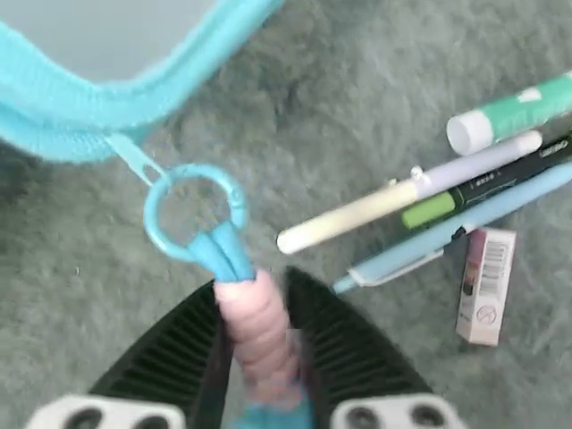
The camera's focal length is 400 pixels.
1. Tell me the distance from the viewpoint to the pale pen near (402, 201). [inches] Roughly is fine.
8
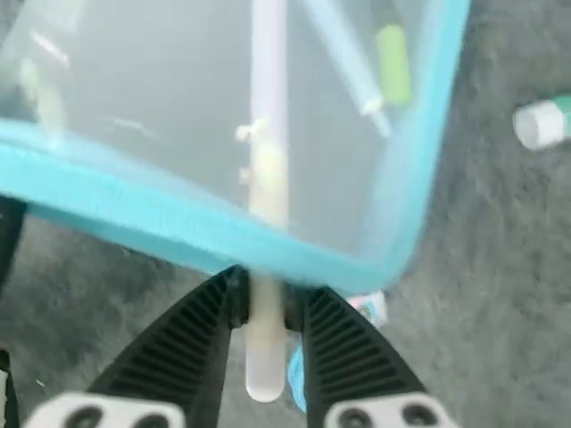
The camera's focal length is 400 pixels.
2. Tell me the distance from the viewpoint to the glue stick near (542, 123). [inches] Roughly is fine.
7
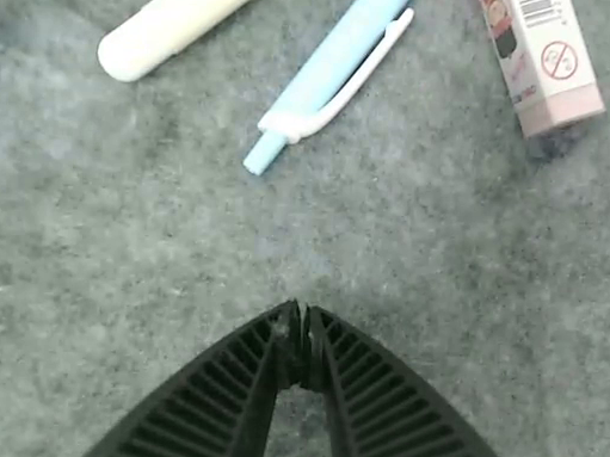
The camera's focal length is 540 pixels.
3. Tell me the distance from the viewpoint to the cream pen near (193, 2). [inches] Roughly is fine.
5
